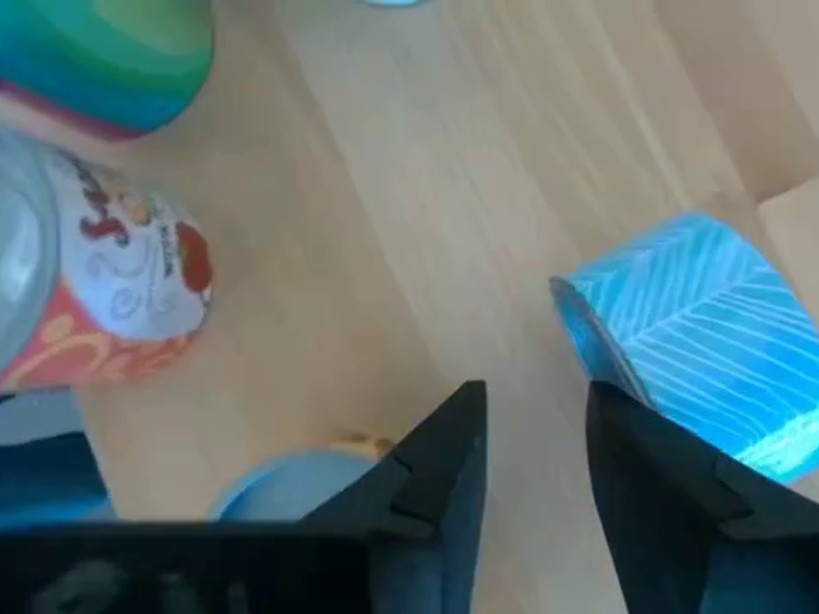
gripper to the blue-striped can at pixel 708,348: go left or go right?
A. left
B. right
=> B. right
